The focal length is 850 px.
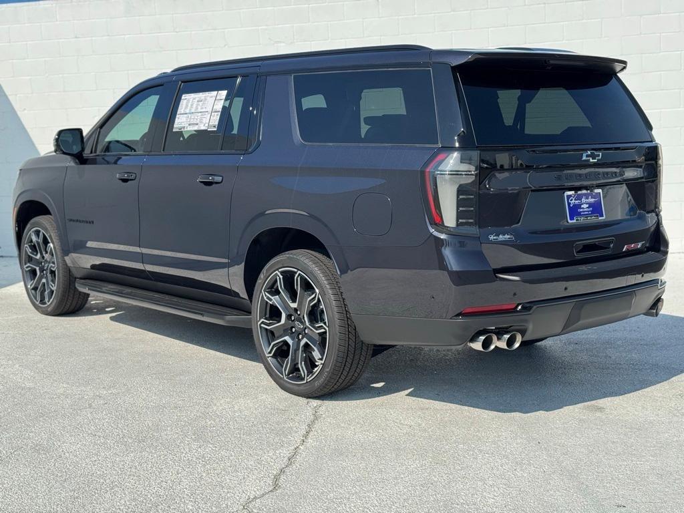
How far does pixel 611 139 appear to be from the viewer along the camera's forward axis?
4.54m

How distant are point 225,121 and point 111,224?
1.33 meters

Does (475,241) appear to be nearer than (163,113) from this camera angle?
Yes

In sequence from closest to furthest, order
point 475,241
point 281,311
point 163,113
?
point 475,241 → point 281,311 → point 163,113

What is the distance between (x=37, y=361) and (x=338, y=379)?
2.31 meters

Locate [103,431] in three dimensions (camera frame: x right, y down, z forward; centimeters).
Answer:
(-119, 87, 427)

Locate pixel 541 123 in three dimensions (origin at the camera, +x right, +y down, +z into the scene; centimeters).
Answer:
(99, -66, 424)

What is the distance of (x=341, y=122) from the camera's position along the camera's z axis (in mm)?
4594

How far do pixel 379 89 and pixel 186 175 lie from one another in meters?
1.48

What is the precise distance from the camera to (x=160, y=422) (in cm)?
439

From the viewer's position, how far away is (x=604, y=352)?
5633 millimetres

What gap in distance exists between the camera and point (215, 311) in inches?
208

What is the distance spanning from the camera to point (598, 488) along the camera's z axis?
350cm

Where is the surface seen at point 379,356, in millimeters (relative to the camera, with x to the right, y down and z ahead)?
(244, 659, 5617)

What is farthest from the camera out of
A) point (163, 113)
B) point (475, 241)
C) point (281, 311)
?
point (163, 113)

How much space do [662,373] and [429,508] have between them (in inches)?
96.0

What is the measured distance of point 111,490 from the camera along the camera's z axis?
11.6 ft

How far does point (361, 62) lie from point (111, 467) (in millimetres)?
2413

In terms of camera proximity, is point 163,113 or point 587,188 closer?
point 587,188

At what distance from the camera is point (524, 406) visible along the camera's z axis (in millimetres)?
4566

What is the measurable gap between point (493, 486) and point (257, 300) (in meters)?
1.91

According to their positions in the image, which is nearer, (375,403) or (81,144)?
(375,403)

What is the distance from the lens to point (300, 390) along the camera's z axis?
4.70m
